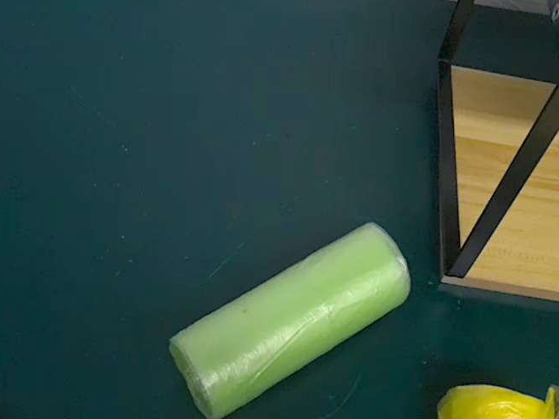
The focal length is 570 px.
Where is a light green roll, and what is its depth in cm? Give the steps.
Location: (304, 312)
Opposite edges: (186, 383), (401, 254)
Size in the image = sqrt((401 - 186)^2 + (383 - 254)^2) = 251 px
Actual size: about 13.6 cm
Distance from the camera = focal length * actual size / size in the image = 570 * 13.6 / 251 = 30.9 cm
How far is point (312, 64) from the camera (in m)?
0.474
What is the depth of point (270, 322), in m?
0.304
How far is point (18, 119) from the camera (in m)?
0.407
